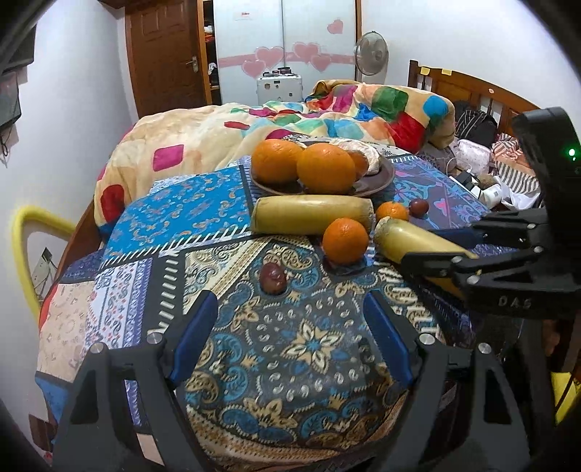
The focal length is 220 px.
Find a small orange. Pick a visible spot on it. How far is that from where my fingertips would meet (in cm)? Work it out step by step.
Where the fingertips would meet: pixel (290, 292), depth ≈ 13.1 cm
Small orange: pixel (345, 238), depth ≈ 16.5 cm
Ahead = object depth − fingertip depth = 16.5 − 13.1 = 3.4 cm
Right of the fingertips ≈ 4.1 cm
Down from the fingertips ≈ -3.2 cm
Distance = √(ahead² + right² + down²) = √(3.4² + 4.1² + (-3.2)²) = 6.2 cm
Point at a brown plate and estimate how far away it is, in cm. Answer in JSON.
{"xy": [384, 180], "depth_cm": 25.4}
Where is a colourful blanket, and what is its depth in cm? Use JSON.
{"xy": [172, 143], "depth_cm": 53.3}
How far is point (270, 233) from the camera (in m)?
0.219
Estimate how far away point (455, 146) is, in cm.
77.1
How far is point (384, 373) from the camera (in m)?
0.108
